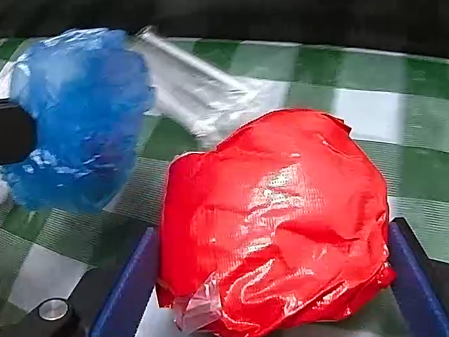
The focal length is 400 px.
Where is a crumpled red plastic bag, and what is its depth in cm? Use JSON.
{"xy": [277, 224], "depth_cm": 10.4}
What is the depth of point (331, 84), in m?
0.202
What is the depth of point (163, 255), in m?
0.112
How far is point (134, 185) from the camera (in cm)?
17.5
